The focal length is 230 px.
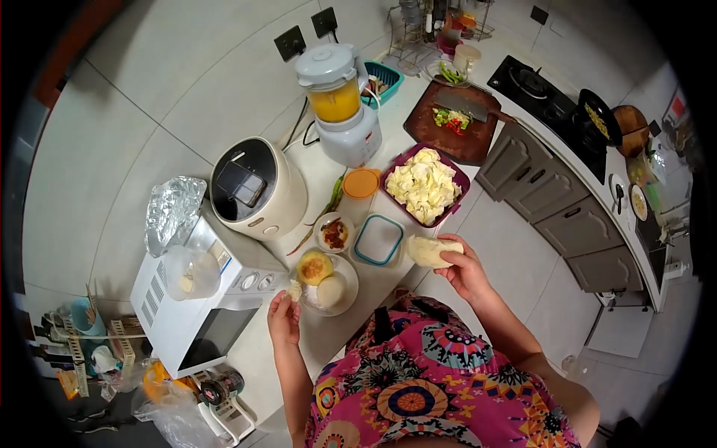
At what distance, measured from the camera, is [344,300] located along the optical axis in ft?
1.923

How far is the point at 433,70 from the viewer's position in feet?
2.516

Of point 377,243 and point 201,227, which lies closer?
point 201,227

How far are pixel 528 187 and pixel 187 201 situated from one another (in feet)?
4.903

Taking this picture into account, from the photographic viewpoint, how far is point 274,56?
0.470 m

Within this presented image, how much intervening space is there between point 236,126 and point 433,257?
0.569 m

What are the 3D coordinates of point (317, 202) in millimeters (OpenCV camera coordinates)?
(-122, -65, 694)

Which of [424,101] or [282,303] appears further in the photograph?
[424,101]

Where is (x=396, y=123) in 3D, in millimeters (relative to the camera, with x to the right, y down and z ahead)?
(137, -349, 737)

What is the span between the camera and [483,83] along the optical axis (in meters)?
0.746

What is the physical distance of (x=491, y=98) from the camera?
726 millimetres

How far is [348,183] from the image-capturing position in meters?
0.680

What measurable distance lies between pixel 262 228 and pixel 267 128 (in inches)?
12.66

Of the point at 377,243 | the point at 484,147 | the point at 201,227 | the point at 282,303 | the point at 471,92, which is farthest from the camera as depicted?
the point at 471,92

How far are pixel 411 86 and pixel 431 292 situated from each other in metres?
1.056

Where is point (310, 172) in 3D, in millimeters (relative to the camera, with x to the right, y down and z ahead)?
(-152, -168, 733)

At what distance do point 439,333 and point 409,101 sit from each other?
775 mm

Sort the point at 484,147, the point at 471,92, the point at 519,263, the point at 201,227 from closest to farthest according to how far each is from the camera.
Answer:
the point at 201,227 < the point at 484,147 < the point at 471,92 < the point at 519,263

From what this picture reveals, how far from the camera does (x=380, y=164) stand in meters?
0.704

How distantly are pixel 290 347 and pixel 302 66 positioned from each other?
557 millimetres

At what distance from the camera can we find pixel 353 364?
0.976 ft

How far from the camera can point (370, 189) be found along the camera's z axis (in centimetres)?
66.5

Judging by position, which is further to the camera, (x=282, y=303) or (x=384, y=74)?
(x=384, y=74)
